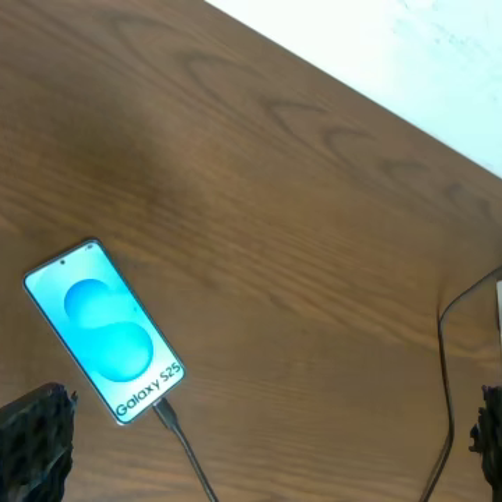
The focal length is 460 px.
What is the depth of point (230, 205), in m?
0.489
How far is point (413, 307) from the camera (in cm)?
59.9
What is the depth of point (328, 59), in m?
0.613
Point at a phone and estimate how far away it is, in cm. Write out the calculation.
Pixel: (108, 332)
Endpoints: (56, 257), (154, 401)
Size in pixels = sqrt((154 - 56)**2 + (401 - 257)**2) = 174 px
True size ~ 14.6 cm
Depth = focal length * true size / size in pixels = 460 * 14.6 / 174 = 38.6 cm
